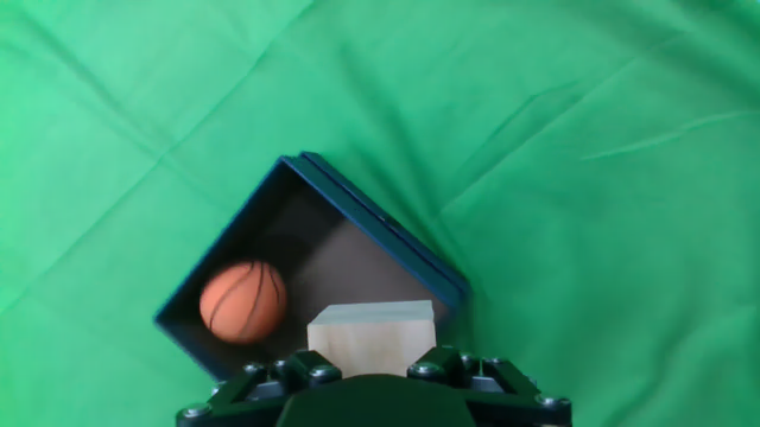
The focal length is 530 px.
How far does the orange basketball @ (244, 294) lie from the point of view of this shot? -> ~36.6 centimeters
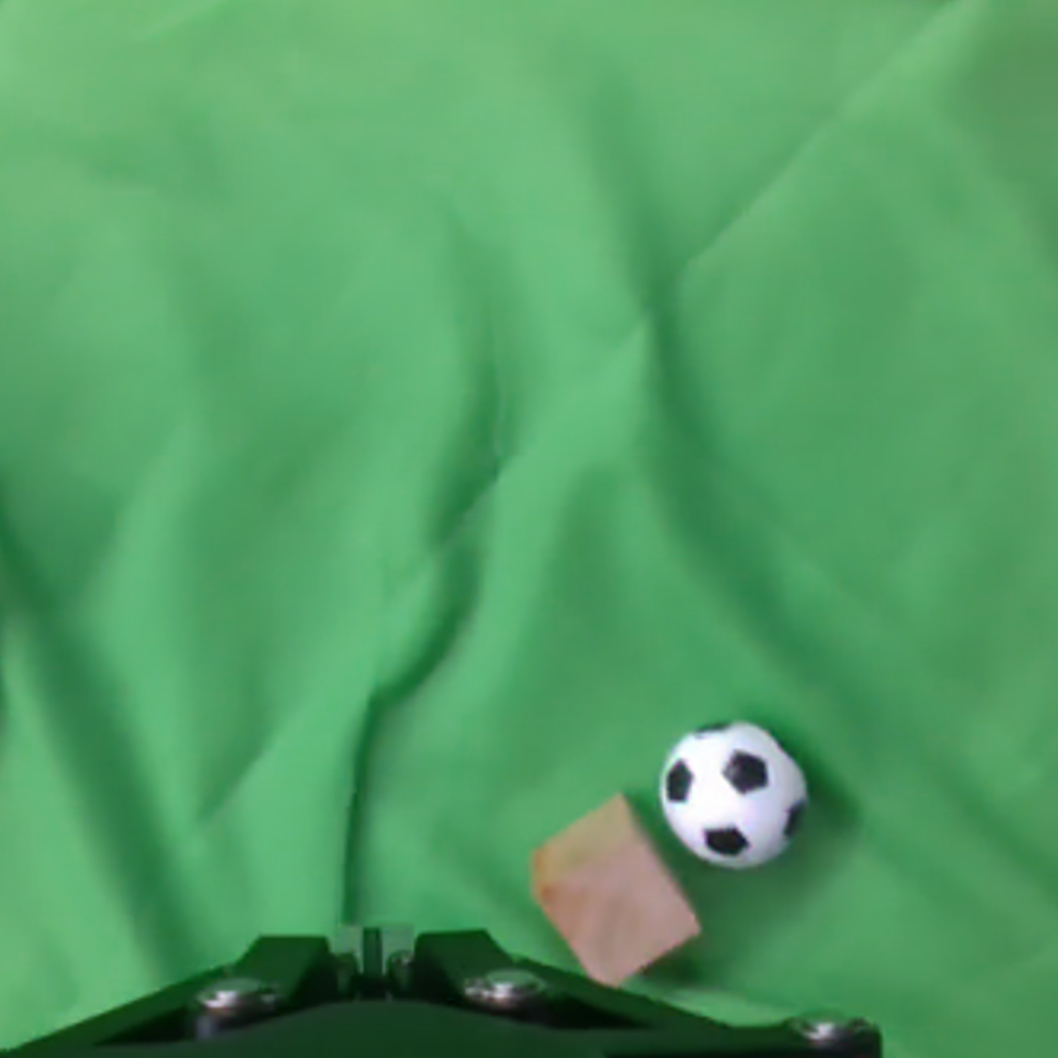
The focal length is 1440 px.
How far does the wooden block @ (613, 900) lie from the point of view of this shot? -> ~35.4 centimeters
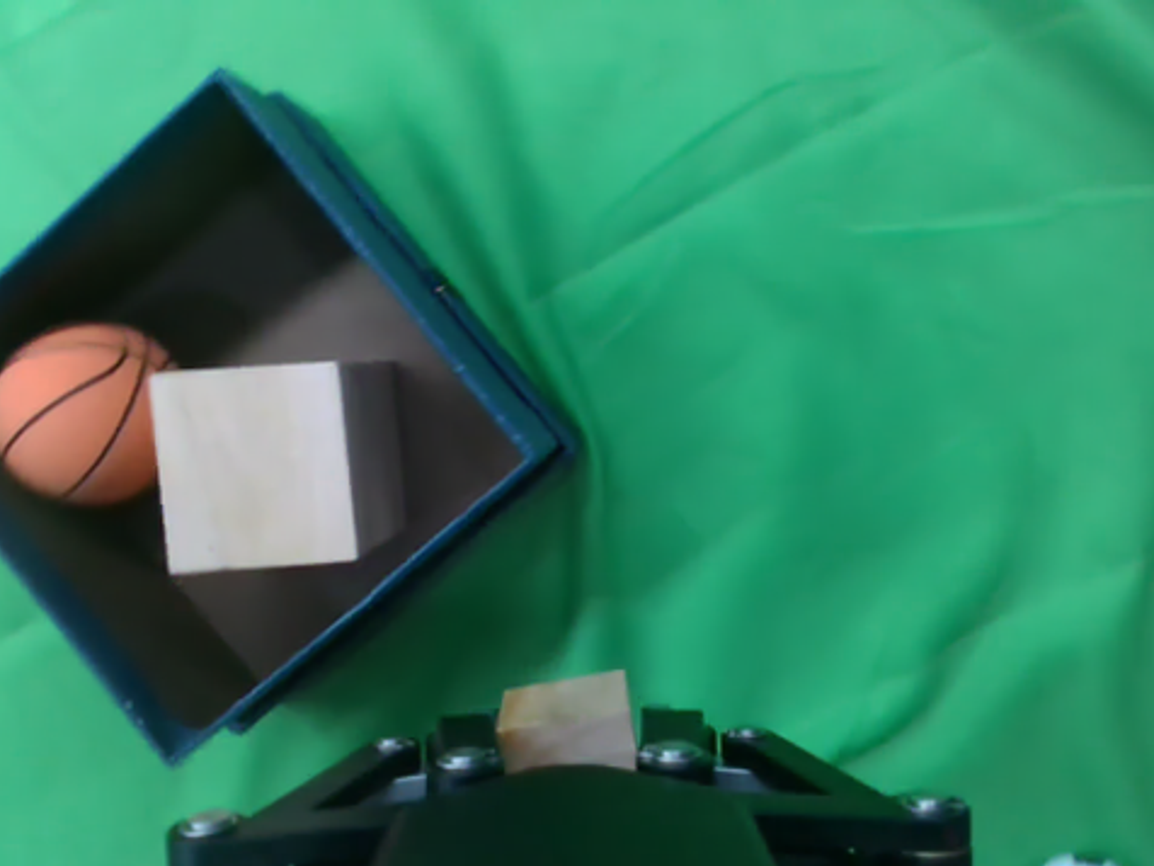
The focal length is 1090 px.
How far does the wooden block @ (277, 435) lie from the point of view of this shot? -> ~32.8 centimeters
